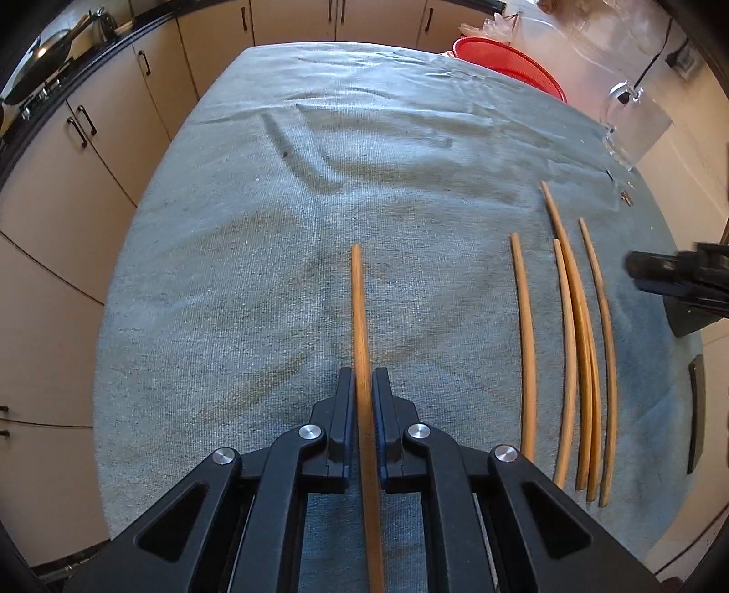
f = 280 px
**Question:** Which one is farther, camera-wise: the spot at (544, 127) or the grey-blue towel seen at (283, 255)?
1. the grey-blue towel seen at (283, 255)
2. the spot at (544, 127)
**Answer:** 2. the spot at (544, 127)

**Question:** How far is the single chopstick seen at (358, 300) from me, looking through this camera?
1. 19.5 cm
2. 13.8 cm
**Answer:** 2. 13.8 cm

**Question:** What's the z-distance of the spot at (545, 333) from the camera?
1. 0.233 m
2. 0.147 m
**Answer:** 2. 0.147 m

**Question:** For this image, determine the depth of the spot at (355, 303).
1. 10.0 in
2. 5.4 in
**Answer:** 2. 5.4 in

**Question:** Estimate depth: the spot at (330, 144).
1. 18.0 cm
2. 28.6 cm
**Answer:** 1. 18.0 cm

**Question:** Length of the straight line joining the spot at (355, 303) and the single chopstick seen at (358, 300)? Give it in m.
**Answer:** 0.002 m

